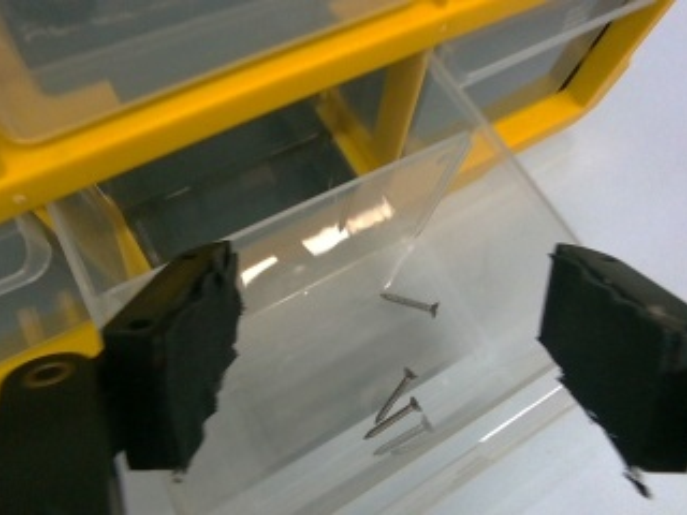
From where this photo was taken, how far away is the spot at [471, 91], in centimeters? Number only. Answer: 19.1
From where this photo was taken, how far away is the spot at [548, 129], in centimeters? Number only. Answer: 24.8
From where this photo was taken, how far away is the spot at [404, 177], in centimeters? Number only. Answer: 14.5
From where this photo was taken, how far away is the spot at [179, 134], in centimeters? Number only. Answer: 11.6
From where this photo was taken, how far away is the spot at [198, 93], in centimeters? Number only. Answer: 11.5
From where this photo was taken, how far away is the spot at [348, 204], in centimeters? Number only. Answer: 14.2
